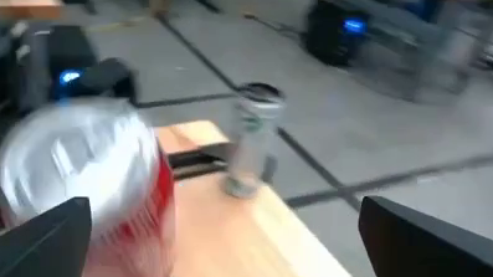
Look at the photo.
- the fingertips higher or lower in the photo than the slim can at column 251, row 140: lower
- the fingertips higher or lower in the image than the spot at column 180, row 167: lower
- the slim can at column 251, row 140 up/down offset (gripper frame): 11.6 centimetres down
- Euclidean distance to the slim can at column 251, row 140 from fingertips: 41.1 centimetres
